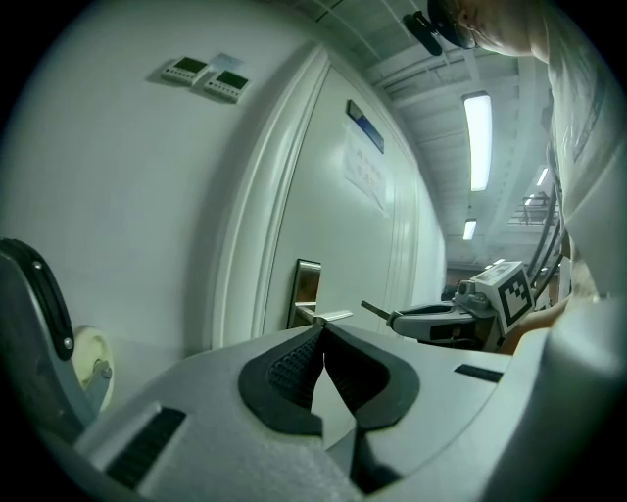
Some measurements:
the point at <228, 204> camera range:
238 mm
viewer distance to the point at <279, 190>:
302 mm
less depth (the point at <435, 318> vs the point at <376, 286>):
the point at <435, 318>
camera depth of the point at <254, 303>:
272 mm
camera-to-point at <283, 141> distance:
285 mm
